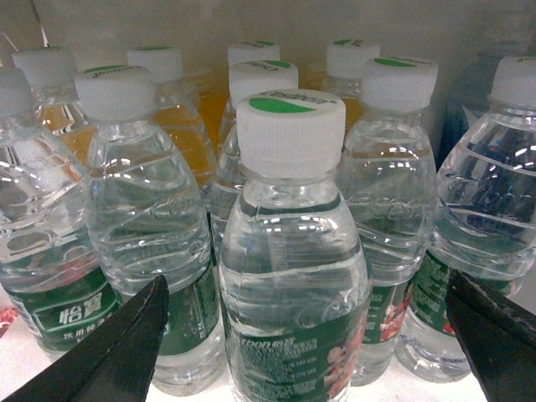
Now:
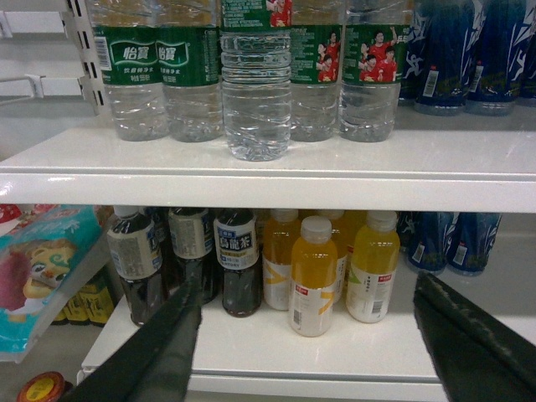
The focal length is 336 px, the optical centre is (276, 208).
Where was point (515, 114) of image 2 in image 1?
out of view
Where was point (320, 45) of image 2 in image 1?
[390, 306]
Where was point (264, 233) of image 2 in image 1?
out of view
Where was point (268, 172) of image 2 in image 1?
out of view
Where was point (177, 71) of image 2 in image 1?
hidden
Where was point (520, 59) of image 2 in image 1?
out of view
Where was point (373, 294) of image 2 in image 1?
out of view
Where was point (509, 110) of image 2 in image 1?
out of view
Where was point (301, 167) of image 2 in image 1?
out of view
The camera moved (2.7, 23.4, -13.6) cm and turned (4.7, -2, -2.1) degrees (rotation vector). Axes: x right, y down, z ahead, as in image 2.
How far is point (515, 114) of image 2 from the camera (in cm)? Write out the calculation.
In image 1: out of view, so can't triangulate
Depth ~ 49.3 cm
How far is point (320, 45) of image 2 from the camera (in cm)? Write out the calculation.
In image 1: (390, 306)
Lens distortion: small
With the camera's turn undone = (390, 306) rotated by (-4.7, 2, 2.1) degrees = (402, 343)
Disparity in y = 343 - 45 = 298 px
Pixels from centre = 343 - 208 = 135 px
Depth = (focal length * move down - pixels from centre * move ahead) / disparity = (336 * 23.4 - 135 * (-13.6)) / 298 = (7862.4 - (-1836)) / 298 = 9698.4 / 298 = 32.5 cm
